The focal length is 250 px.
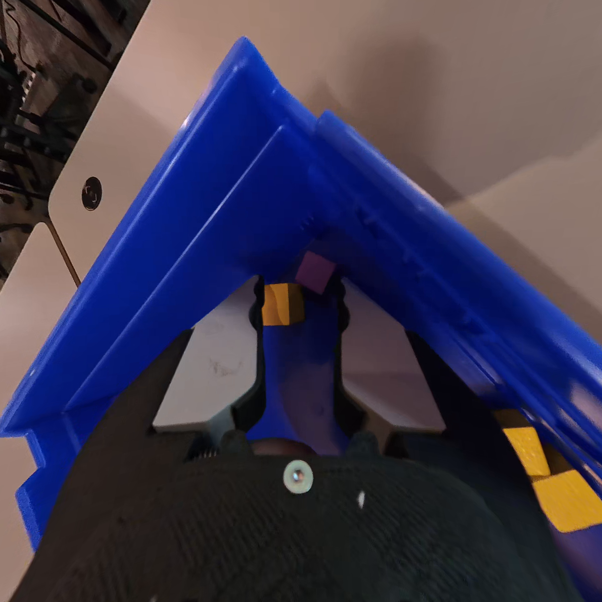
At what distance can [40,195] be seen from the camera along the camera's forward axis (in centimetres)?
168.2

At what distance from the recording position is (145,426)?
0.062 meters

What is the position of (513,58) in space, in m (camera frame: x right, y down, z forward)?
(0.105, -0.119, 0.124)

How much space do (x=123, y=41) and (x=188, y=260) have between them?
2.118 meters

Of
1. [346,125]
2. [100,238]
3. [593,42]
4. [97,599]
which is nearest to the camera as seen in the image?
[97,599]

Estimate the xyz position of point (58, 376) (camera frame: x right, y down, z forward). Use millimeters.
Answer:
(-120, 37, 125)

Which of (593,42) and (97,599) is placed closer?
(97,599)

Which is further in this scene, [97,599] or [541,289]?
[541,289]

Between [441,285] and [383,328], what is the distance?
0.027m

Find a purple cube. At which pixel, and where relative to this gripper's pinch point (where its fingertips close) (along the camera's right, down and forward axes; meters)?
(314, 272), offset (0.008, -0.002, -0.004)

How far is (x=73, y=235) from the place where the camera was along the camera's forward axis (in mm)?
282

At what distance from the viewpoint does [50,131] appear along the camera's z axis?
54.11 inches

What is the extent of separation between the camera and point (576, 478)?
0.102 metres

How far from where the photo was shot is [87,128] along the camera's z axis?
0.268 m

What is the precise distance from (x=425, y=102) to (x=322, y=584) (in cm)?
19.6

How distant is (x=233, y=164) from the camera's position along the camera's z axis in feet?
0.301

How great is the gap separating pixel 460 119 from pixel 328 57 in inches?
3.69

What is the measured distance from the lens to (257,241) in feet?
0.443

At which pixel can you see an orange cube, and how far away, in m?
[282,304], 0.147 m

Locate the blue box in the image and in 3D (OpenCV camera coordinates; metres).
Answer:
[202, 208], at (-0.039, -0.036, 0.100)
